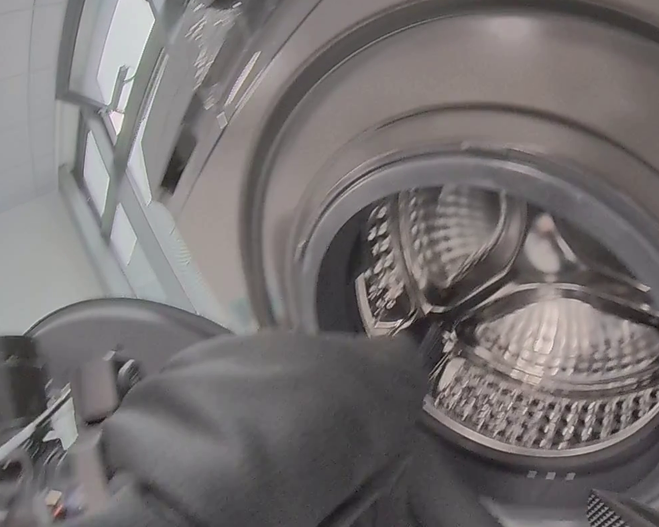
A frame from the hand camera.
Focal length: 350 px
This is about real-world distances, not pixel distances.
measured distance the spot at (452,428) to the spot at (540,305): 236 mm.
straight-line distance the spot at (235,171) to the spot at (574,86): 243 mm.
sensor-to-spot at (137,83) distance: 1914 mm.
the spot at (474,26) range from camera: 129 mm.
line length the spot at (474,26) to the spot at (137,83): 2360 mm.
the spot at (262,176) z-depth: 274 mm.
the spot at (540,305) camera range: 441 mm.
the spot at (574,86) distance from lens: 113 mm.
